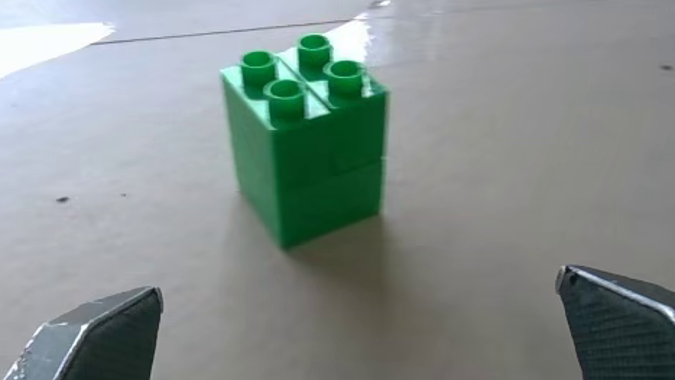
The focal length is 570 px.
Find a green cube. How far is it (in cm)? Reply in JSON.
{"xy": [307, 139], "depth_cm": 14.9}
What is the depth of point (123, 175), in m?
0.200
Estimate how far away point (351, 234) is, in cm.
17.2
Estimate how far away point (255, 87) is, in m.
0.158
